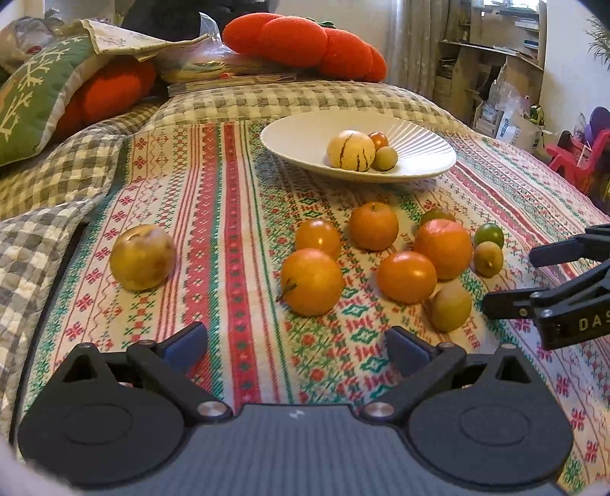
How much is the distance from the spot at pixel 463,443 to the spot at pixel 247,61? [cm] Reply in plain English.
Somewhere around 66.8 centimeters.

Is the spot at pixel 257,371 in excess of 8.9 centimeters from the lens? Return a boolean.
True

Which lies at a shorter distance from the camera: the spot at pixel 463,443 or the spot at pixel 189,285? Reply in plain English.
The spot at pixel 463,443 is nearer.

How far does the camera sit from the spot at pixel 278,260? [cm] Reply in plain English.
20.4 centimeters from the camera.

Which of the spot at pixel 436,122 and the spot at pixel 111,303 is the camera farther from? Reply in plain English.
The spot at pixel 436,122, by depth.

